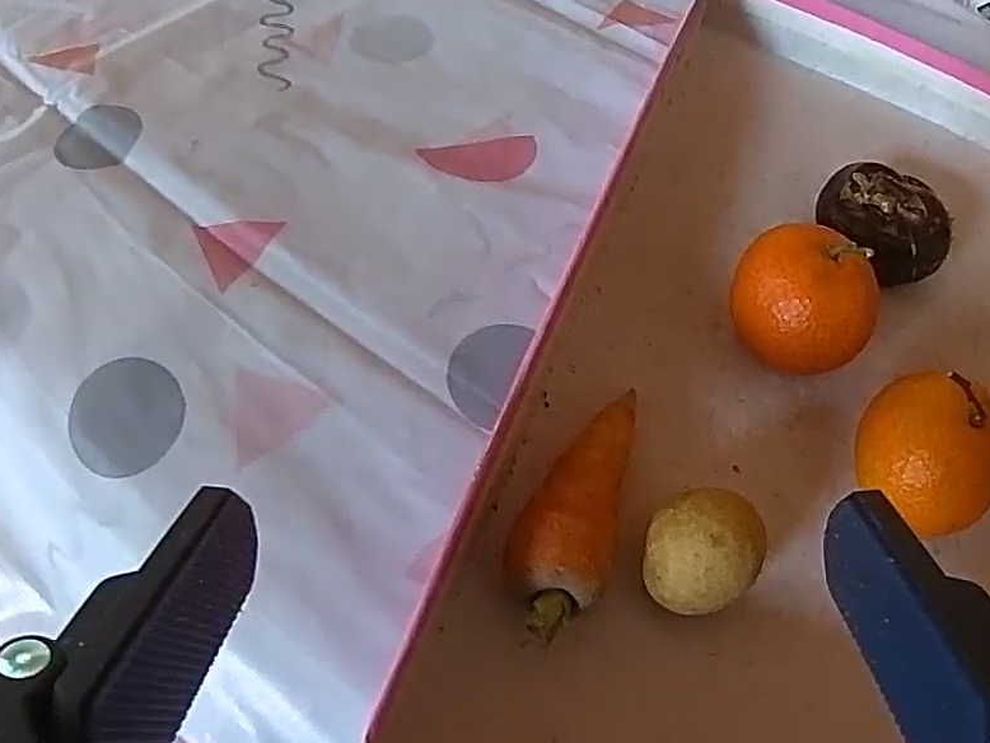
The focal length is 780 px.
Question: After a quarter turn clockwise, is the yellow round fruit at [704, 546] above or below the carrot?
Answer: Below

Question: Would pulling the cloth at [96, 87] to the right bring it closer to the centre of the photo?
Answer: Yes

Question: If a divider is placed between the carrot and the yellow round fruit at [704, 546], on which side of it in the image does the carrot end up, left or right?
Answer: Left

Question: A helper must lay a rope straight from the camera to one object. Which requires the longest rope, the carrot or the dark round fruit at [879, 208]?
Answer: The dark round fruit

Question: If each half of the frame held a separate inventory, which half's inventory, left or right, would be missing the cloth at [96, 87]?
Answer: Right

Question: For the yellow round fruit at [704, 546] and the dark round fruit at [879, 208] to be equally far from the camera by moving only the yellow round fruit at [704, 546], should the yellow round fruit at [704, 546] go away from the camera or toward the camera?
Answer: Away from the camera

